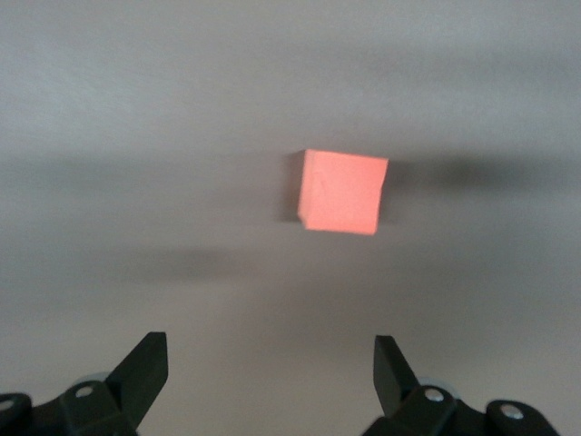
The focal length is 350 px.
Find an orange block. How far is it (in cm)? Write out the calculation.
Pixel: (341, 185)
Endpoints: (337, 231), (347, 154)
Apparent span = sqrt((347 - 337)^2 + (231 - 154)^2) = 78 px
Physical span: about 6.0 cm
Distance = focal length * physical span / apparent span = 350 * 6.0 / 78 = 26.9 cm
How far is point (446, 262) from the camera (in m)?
0.362
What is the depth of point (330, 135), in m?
0.322
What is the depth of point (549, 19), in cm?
31.3
